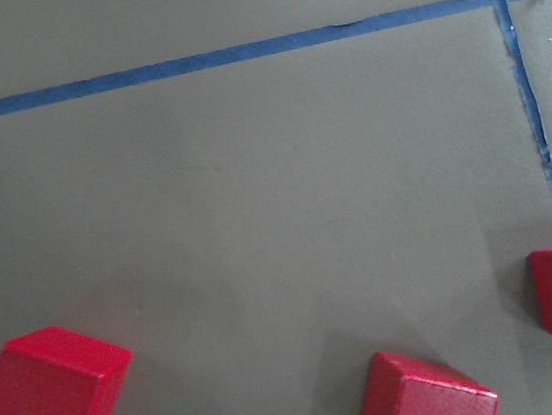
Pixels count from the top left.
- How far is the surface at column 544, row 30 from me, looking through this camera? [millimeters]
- 295 millimeters
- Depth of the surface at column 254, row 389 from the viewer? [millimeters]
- 263 millimeters
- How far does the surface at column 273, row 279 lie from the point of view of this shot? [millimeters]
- 270 millimeters
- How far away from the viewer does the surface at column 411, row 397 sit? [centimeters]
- 22 centimeters
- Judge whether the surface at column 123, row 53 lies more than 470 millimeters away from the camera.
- No
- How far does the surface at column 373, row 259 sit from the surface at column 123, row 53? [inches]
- 8 inches
